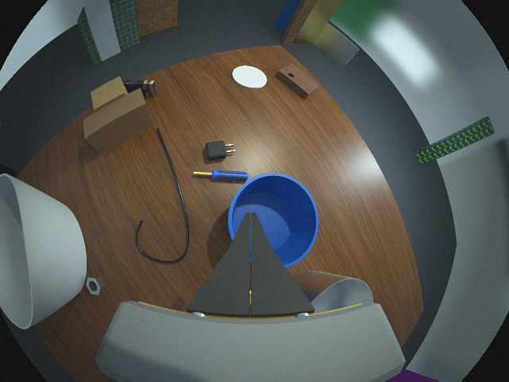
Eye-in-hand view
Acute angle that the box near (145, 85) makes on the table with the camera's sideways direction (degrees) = 5°
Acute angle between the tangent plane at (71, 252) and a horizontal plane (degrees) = 83°
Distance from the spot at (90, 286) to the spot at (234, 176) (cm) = 34.6 centimeters
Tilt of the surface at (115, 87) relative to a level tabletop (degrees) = 20°
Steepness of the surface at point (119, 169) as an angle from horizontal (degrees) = 0°
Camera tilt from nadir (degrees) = 20°
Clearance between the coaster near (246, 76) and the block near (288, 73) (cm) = 3.2 centimeters
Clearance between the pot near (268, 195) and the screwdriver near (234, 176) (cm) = 2.0 centimeters
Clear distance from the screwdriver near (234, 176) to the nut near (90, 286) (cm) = 26.9 centimeters
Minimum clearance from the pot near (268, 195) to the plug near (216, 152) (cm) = 7.1 centimeters
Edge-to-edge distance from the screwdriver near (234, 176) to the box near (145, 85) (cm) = 21.1 centimeters
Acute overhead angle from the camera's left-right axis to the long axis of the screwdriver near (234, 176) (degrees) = 1°
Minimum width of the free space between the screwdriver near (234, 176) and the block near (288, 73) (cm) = 27.9 centimeters
